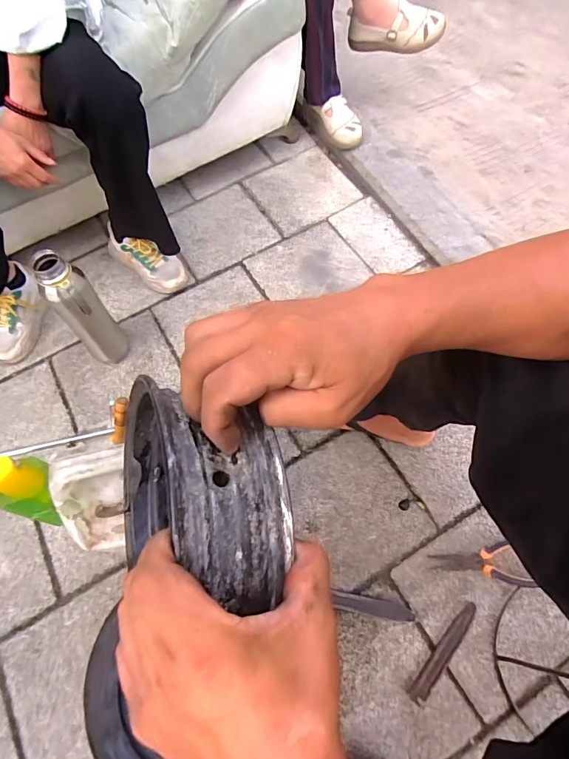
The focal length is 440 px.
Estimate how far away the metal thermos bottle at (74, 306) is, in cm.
86.1
